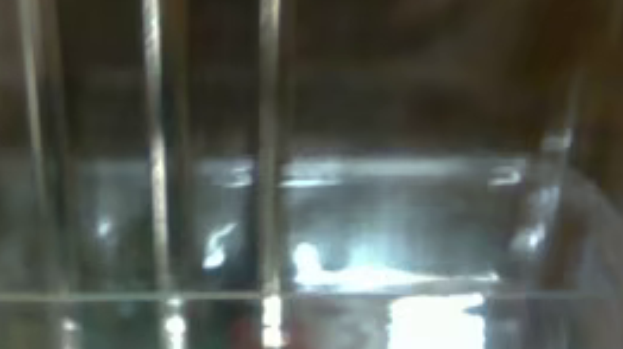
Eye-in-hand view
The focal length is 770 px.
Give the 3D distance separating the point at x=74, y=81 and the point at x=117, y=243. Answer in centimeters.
1.8 cm
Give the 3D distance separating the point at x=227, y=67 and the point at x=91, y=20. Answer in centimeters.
1.4 cm
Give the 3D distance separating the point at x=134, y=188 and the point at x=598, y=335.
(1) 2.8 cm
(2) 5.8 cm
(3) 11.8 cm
(2)
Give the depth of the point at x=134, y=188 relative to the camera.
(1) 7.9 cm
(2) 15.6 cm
(1)
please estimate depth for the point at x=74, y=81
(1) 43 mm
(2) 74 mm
(2)
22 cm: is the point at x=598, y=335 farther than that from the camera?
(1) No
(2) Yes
(1)
